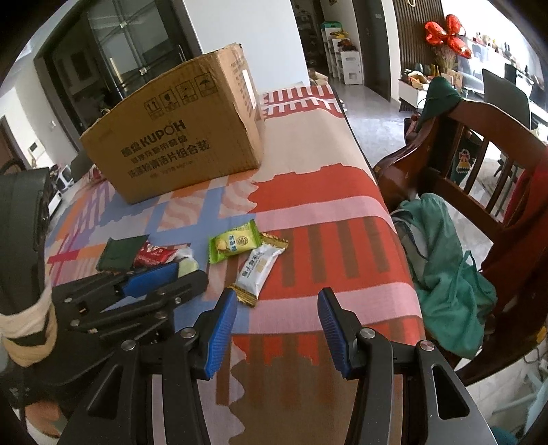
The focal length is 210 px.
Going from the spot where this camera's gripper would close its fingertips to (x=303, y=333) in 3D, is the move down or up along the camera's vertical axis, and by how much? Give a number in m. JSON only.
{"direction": "down", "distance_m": 0.026}

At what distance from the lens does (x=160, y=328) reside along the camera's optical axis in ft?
0.280

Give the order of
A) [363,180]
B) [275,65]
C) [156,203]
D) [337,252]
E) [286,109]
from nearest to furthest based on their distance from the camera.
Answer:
[337,252] → [363,180] → [156,203] → [286,109] → [275,65]

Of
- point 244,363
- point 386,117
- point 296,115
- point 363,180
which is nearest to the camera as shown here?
point 244,363

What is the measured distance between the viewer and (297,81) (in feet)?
3.497

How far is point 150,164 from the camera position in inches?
8.72

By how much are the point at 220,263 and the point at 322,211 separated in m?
0.098

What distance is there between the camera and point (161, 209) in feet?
0.808

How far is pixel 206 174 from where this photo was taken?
0.245 metres

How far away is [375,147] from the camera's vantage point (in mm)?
1397

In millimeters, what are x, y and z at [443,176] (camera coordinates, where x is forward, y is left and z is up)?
(291, -308, 110)

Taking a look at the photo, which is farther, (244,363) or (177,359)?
(244,363)

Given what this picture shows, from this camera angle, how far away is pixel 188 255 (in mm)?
177

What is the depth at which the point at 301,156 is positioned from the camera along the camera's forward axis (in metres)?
0.238

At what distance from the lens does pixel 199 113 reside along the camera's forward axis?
17.5cm

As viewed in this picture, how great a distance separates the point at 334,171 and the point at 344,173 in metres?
0.011

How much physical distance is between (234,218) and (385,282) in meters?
0.145

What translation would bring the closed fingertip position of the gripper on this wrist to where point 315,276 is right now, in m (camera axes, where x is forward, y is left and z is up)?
(0.016, -0.026, 0.008)

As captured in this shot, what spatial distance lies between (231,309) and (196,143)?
0.185m

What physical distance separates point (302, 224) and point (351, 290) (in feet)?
0.227

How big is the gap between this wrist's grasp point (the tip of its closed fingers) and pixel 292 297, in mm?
16

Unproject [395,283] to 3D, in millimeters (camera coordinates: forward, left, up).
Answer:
(127, -82, -33)

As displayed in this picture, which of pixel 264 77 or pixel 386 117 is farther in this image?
pixel 386 117

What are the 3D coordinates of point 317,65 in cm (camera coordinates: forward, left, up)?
(306.7, -78.1, 332.6)

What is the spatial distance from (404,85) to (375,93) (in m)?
0.935

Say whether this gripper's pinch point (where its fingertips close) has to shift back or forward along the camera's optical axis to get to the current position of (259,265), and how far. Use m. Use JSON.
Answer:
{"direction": "forward", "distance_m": 0.020}

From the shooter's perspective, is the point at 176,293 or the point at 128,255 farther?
the point at 128,255
